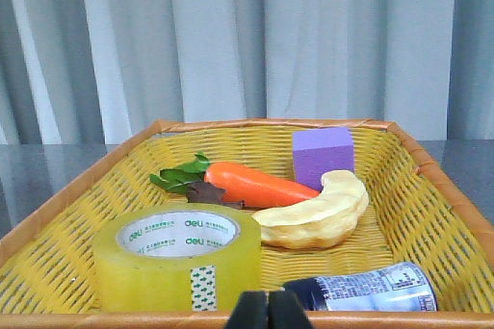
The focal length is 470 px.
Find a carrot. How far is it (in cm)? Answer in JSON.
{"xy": [261, 185], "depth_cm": 45.1}
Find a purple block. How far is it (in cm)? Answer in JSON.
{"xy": [322, 157], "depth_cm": 45.2}
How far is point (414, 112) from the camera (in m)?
0.700
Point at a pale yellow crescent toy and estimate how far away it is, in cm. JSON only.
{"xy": [318, 214], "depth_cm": 37.4}
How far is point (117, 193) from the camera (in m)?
0.401
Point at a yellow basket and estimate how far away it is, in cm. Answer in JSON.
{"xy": [442, 196], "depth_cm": 34.0}
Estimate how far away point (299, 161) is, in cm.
45.6
